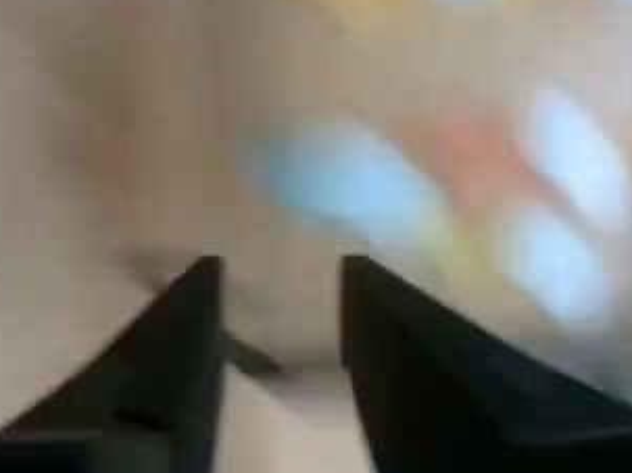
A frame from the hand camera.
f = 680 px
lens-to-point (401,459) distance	8.7 cm
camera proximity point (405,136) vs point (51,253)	point (405,136)
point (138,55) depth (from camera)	35.4 cm
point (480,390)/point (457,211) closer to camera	point (480,390)
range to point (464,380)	7.1 cm
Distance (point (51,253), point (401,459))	30.3 cm
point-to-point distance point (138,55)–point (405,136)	16.1 cm
